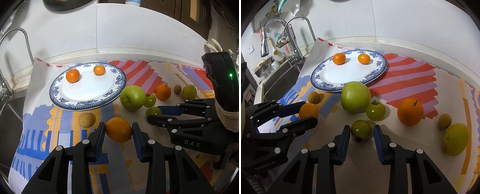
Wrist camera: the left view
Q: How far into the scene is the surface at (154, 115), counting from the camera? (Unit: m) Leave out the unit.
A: 0.145
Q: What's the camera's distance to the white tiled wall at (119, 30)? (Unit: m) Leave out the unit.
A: 0.255
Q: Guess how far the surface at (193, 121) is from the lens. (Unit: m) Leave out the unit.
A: 0.086
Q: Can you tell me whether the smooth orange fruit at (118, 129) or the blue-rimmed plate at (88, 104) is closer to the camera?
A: smooth orange fruit
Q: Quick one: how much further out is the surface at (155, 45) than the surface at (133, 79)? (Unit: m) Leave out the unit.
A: 0.052
